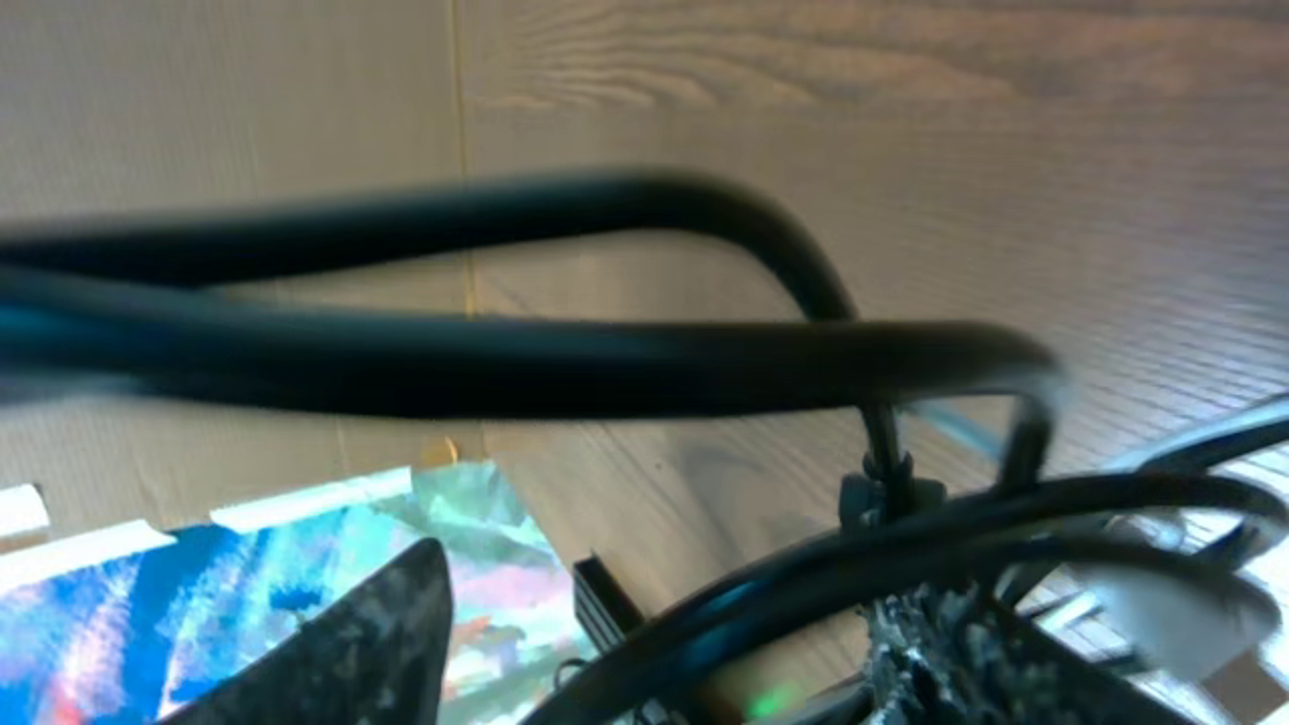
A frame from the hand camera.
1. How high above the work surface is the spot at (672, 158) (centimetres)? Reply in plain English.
It's 0.0 cm up.
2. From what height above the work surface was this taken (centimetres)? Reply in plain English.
It's 20.6 cm up.
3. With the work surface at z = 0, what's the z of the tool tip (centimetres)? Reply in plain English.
The tips are 16.9 cm up.
